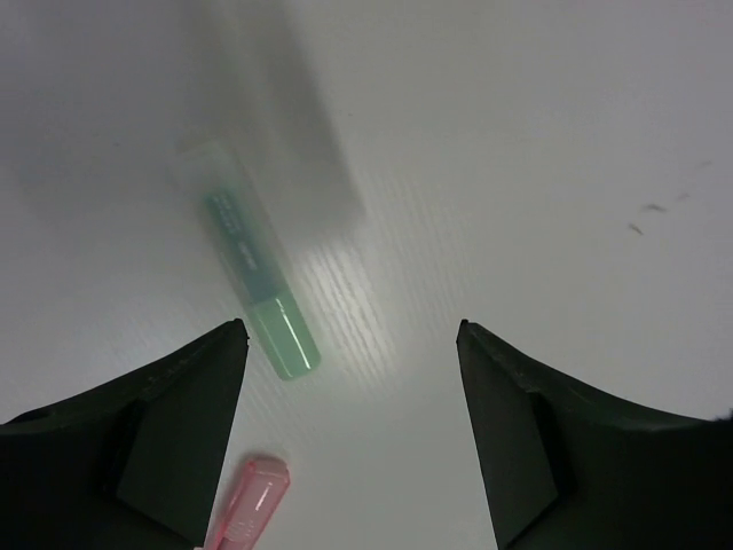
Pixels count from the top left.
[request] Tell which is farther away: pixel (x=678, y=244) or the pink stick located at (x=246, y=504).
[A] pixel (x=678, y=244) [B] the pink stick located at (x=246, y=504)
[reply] A
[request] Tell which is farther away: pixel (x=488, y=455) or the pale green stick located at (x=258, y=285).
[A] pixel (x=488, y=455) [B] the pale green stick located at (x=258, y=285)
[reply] B
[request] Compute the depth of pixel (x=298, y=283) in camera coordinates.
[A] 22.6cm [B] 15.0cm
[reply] A
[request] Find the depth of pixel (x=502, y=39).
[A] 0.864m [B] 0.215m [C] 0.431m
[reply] B
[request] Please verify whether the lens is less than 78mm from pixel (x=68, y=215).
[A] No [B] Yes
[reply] A
